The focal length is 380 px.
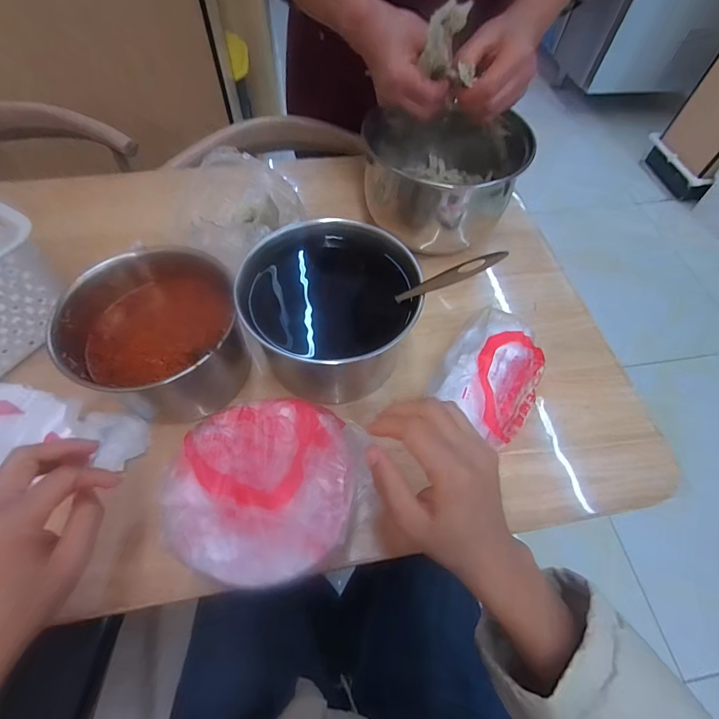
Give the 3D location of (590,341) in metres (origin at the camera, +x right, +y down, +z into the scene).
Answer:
(0.279, -0.022, 0.460)

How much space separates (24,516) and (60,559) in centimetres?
3.7

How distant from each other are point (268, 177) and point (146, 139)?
2.385 feet

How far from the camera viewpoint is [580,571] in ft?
3.354

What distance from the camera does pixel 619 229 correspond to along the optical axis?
1.851 m

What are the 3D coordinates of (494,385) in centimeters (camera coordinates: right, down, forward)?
(13.4, 2.6, 37.9)

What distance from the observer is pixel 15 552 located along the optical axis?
0.222m

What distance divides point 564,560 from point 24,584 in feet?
3.928

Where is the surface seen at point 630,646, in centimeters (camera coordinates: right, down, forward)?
(17.2, 18.2, 24.1)

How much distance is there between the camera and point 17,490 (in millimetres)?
239

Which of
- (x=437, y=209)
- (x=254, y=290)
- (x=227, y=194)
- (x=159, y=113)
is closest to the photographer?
(x=254, y=290)

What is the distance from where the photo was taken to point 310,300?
39.5 cm

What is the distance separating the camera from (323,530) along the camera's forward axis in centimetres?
27.9

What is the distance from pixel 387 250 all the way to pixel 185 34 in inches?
40.08

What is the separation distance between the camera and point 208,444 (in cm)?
29.7

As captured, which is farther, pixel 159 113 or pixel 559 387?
pixel 159 113

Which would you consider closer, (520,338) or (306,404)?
(306,404)

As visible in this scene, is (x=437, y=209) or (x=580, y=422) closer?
(x=580, y=422)

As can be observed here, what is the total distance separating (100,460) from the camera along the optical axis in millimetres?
369

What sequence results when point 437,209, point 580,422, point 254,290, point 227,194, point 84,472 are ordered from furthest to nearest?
point 227,194 → point 437,209 → point 580,422 → point 254,290 → point 84,472

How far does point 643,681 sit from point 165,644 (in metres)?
0.959

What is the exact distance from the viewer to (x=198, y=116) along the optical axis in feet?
3.410

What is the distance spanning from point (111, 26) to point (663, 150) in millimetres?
2178
